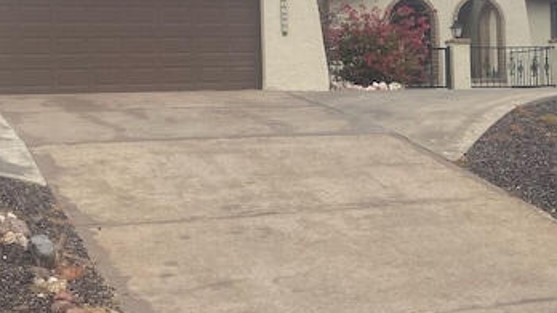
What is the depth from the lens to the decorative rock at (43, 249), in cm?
794.5
